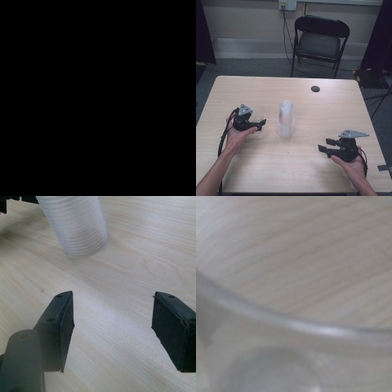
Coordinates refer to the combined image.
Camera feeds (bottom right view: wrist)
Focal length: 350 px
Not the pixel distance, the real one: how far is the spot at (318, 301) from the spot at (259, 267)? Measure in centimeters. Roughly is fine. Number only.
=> 4
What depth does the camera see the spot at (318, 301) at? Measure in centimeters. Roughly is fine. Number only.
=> 17
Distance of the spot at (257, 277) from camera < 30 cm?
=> yes
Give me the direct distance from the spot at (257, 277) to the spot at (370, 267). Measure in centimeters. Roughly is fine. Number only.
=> 6
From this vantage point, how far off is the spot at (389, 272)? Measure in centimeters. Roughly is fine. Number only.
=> 19
